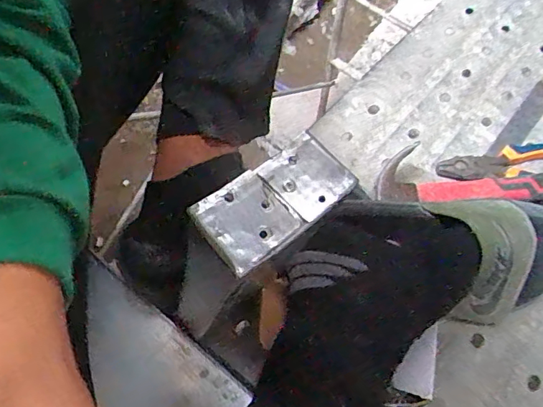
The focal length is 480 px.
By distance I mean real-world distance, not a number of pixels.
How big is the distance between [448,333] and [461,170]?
0.644ft

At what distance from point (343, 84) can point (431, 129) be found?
5.968 ft

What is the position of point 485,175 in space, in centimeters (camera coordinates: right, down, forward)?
(23.7, -3.1, 53.5)

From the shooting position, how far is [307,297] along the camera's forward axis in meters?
0.390

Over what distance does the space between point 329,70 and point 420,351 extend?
7.192 feet

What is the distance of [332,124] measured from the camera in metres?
0.615

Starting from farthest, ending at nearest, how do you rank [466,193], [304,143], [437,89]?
1. [437,89]
2. [466,193]
3. [304,143]

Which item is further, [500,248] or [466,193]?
[466,193]

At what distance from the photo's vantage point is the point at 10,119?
0.817 ft

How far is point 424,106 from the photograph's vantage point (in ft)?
2.095

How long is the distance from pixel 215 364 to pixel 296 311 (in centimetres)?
8.3

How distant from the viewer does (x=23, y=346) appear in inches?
7.49

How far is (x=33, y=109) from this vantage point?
257 mm

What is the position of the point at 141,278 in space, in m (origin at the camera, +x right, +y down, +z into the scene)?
(-0.117, 0.067, 0.433)

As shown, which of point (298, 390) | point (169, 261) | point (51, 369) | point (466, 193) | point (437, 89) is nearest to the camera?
point (51, 369)

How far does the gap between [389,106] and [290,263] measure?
0.339 meters

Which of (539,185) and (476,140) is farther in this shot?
(476,140)

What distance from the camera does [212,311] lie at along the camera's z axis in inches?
16.15

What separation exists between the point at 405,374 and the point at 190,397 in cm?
17.5

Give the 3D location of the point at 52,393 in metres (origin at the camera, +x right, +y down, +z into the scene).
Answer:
(-0.083, 0.072, 0.184)

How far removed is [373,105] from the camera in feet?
2.126

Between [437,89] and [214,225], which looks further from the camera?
[437,89]

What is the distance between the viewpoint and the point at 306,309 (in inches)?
15.35
